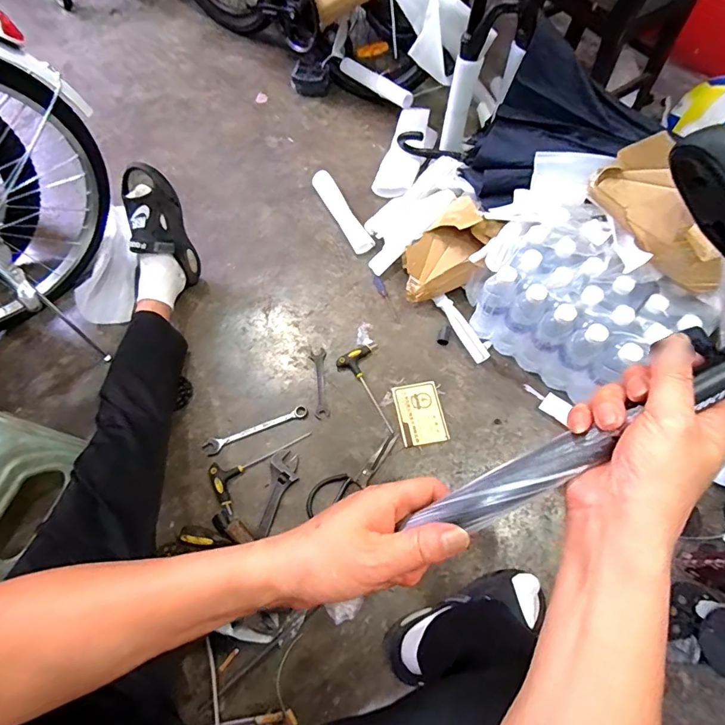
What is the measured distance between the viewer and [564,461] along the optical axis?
29.7 centimetres

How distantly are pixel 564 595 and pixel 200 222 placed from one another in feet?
3.700

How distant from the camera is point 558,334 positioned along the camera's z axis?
81.9 cm

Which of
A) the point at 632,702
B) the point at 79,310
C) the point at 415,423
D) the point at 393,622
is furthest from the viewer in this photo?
the point at 79,310

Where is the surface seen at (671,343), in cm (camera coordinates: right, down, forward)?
(20.8, -1.3, 29.8)

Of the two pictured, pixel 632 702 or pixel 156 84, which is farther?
pixel 156 84

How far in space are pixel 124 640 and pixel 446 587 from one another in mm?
614

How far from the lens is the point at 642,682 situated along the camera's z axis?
236mm

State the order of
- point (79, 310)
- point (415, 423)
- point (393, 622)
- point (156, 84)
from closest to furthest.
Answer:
1. point (393, 622)
2. point (415, 423)
3. point (79, 310)
4. point (156, 84)

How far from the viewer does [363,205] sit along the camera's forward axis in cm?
117.8

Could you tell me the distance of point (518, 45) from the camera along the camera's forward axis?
0.959 meters

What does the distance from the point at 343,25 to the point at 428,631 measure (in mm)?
1522

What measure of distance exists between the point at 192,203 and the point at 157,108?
430 millimetres

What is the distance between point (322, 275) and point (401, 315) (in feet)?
0.716

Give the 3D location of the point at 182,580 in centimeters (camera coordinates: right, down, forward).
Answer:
(-12.1, 14.6, 29.7)

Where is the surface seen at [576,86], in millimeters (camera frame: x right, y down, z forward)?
(434, -560, 899)

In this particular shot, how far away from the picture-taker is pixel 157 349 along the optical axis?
0.830 metres

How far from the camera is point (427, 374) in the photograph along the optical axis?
0.958 m

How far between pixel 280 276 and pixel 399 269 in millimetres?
288

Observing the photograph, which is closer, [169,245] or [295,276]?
[169,245]

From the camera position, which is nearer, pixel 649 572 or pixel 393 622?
pixel 649 572

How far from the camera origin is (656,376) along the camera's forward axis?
0.287m

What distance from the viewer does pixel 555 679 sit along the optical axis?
0.820ft
